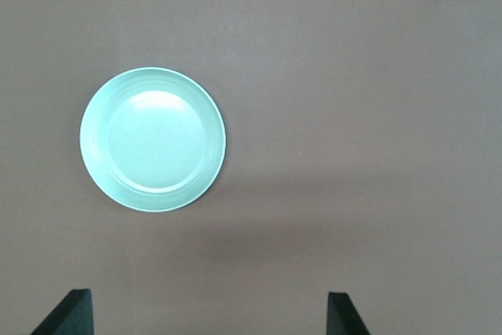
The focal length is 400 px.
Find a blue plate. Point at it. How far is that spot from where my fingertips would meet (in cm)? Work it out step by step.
Where the fingertips would meet: pixel (213, 300), depth ≈ 16.4 cm
Blue plate: pixel (153, 132), depth ≈ 56.3 cm
Forward = object depth - fingertip depth = 56.3 - 16.4 = 39.9 cm
Right of the fingertips ≈ -11.1 cm
Down from the fingertips ≈ -9.2 cm
Distance = sqrt(forward^2 + right^2 + down^2) = sqrt(39.9^2 + (-11.1)^2 + (-9.2)^2) = 42.4 cm
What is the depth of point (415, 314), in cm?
59.7
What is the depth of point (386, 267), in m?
0.589
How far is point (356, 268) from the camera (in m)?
0.589
